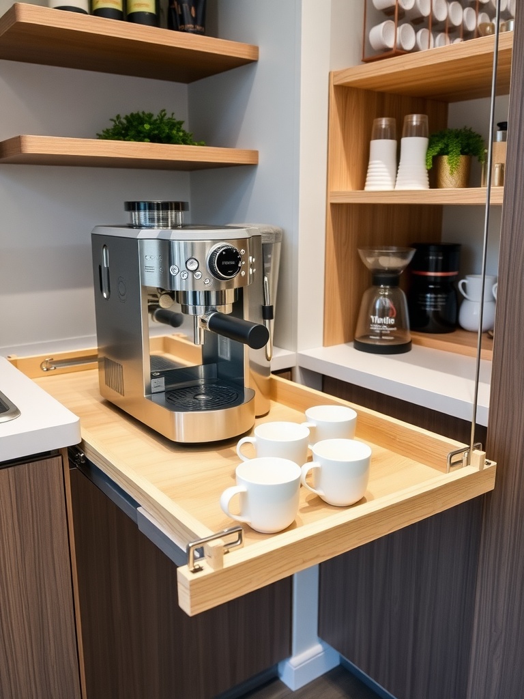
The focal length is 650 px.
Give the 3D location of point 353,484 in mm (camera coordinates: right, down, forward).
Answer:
(129, 190, 911)

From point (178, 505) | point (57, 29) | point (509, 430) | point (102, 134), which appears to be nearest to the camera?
point (178, 505)

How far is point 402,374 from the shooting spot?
1.37m

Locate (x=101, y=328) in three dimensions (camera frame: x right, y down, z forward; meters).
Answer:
(-0.33, -0.04, 1.33)

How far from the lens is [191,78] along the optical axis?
68.5 inches

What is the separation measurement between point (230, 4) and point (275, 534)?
1319mm

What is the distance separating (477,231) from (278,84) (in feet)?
2.09

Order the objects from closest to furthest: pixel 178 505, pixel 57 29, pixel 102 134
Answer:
1. pixel 178 505
2. pixel 57 29
3. pixel 102 134

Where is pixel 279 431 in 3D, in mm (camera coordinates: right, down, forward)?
(28, 133, 1045)

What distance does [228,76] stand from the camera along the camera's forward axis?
1637 mm

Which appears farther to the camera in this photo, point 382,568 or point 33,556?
point 382,568

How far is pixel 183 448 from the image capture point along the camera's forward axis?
1146 millimetres

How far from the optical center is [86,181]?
1.67 meters

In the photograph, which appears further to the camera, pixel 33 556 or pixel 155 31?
pixel 155 31

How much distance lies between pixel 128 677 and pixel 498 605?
0.83 meters

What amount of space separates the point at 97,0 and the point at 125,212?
1.70 feet

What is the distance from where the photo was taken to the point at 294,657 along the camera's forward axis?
172 cm

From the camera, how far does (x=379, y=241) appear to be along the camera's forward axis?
5.43 feet

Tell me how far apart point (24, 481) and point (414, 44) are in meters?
1.23

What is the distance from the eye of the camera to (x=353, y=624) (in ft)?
5.36

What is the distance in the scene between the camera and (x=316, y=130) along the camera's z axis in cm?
146

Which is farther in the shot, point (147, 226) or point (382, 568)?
point (382, 568)

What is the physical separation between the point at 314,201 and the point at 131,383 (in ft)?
1.99
